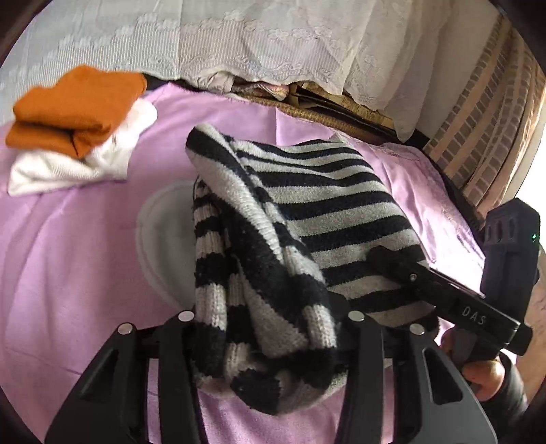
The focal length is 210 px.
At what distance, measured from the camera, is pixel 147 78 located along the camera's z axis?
1.187ft

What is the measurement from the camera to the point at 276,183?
0.513 ft

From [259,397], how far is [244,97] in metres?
0.60

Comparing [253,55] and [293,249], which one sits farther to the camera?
[253,55]

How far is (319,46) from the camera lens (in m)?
0.40

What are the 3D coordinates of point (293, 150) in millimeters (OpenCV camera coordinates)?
(22, -75, 204)

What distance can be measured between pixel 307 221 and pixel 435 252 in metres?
0.31

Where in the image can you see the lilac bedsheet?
[68,273]

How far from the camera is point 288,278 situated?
0.09 m

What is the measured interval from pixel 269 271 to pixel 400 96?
0.84 meters

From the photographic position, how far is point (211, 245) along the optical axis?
10.0cm

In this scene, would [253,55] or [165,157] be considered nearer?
[165,157]

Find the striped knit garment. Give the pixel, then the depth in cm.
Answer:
[307,232], 14.4 cm

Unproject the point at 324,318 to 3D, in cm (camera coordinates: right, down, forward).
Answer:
(2.0, 3.6, 7.4)

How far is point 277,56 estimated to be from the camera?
406 mm

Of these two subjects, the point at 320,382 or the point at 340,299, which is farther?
the point at 340,299

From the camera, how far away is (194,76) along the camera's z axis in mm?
406

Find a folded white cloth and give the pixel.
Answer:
(68,164)

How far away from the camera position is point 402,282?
0.12 meters

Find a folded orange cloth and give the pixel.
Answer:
(75, 109)

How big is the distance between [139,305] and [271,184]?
128mm
